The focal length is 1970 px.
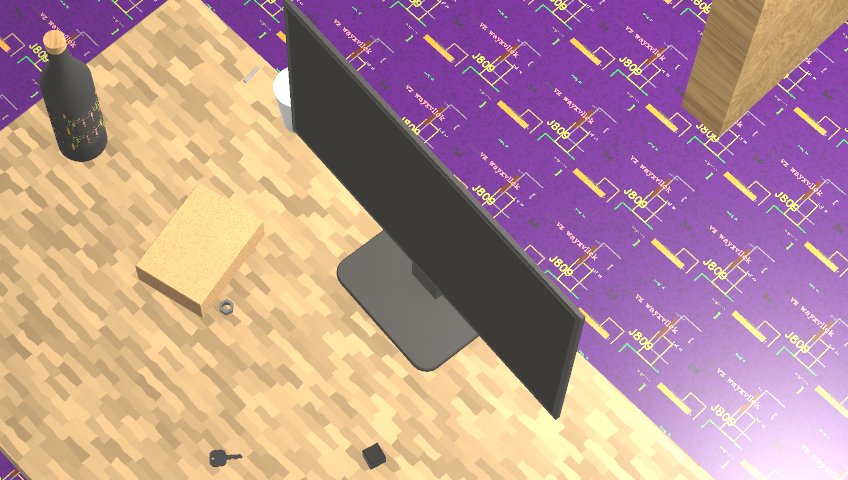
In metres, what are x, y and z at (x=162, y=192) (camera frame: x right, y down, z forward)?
(-0.396, -0.072, 2.983)

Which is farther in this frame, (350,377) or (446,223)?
(350,377)

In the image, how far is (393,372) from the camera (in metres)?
2.87

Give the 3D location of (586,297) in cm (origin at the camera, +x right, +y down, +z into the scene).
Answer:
(30.3, 10.7, 367.7)

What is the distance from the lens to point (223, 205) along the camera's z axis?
2.92m

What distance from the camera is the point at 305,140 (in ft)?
9.57

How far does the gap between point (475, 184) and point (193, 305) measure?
1018mm

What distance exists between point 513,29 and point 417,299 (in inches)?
45.02

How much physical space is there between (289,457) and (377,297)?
0.28m

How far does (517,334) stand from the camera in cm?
266.1

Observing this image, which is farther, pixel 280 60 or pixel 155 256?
pixel 280 60

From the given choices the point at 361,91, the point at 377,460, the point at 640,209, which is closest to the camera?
the point at 361,91

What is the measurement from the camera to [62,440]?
281.4 cm

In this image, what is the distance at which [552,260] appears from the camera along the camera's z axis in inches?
145.96

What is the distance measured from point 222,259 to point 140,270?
0.12 m

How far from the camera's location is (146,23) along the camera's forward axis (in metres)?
3.11

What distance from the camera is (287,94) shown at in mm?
3009
